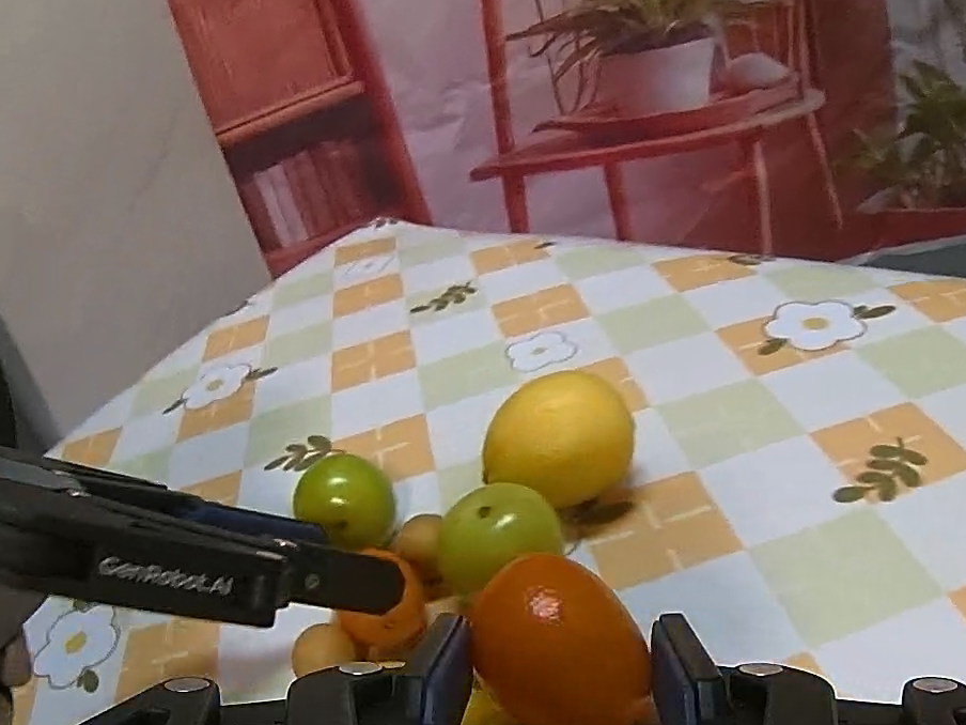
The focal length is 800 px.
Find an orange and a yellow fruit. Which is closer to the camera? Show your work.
Orange: pixel (559, 652), depth: about 13.8 cm
Yellow fruit: pixel (559, 435), depth: about 31.2 cm
Depths: 13.8 < 31.2
Closer: orange
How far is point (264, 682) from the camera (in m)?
0.295
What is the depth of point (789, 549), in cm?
29.4
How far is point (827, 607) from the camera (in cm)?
26.7
